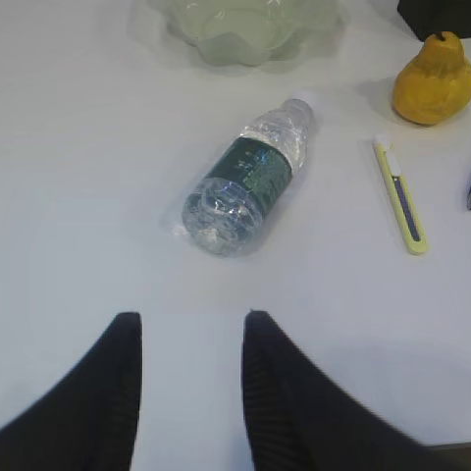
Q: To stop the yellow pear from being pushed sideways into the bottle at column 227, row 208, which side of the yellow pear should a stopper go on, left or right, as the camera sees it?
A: left
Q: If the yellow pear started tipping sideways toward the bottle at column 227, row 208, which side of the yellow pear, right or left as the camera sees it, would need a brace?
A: left
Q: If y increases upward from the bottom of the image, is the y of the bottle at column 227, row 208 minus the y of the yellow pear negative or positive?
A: negative
